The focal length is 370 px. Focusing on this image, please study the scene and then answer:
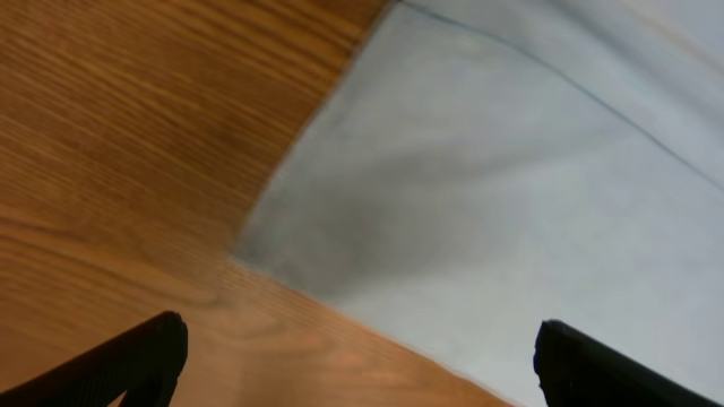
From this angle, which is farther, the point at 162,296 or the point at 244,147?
the point at 162,296

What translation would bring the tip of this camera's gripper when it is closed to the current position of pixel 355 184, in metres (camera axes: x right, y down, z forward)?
(-0.003, -0.044, 0.092)

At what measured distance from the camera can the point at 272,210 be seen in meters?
0.193

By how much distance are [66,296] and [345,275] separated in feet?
0.550

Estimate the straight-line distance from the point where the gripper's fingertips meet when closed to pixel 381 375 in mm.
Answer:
149

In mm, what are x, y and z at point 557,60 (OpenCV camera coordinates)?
(88, -65, 165)

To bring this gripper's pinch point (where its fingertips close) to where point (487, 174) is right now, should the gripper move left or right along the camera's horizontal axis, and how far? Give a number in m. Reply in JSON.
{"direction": "right", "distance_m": 0.063}

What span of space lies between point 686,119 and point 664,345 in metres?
0.130

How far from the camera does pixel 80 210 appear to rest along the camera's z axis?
197 millimetres

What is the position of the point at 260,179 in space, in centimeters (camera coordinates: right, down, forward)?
(-5.2, -1.3, 18.8)

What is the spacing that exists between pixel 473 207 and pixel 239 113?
126mm

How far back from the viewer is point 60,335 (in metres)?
0.225

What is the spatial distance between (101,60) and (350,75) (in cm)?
11.8

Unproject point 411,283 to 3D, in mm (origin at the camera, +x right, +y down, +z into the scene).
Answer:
(27, 44, 204)

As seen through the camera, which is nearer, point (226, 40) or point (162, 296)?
point (226, 40)

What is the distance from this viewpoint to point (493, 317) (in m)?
0.209

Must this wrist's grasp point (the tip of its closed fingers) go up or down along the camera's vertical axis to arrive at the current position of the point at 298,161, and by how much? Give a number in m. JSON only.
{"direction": "up", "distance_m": 0.056}

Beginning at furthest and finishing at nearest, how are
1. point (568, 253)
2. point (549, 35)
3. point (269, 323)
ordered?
point (269, 323) > point (568, 253) > point (549, 35)

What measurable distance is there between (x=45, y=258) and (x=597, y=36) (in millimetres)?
307

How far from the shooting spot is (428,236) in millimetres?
195

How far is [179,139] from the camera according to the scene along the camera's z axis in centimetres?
18.3

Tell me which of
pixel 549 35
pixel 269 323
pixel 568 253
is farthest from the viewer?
pixel 269 323

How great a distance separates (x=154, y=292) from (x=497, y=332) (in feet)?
0.658

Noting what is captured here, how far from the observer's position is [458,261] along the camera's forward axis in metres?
0.199

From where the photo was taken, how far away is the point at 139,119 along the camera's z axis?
180mm

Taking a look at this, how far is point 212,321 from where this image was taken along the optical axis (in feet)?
0.712
